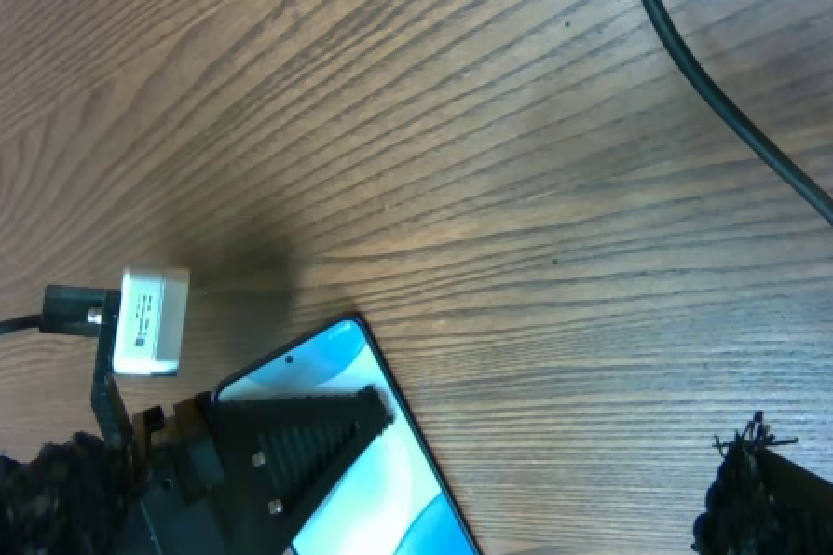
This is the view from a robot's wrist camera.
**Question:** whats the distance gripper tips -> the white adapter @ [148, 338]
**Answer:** approximately 0.16 metres

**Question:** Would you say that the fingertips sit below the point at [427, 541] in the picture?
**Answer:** no

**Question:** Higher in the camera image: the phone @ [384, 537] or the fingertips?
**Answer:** the fingertips

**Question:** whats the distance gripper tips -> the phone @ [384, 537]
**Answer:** approximately 0.22 metres

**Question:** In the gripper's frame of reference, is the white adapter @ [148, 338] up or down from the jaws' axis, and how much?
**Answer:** 0.05 metres down

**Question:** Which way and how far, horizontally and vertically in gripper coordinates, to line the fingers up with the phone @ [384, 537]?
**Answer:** 0.02 metres left, 0.17 metres down

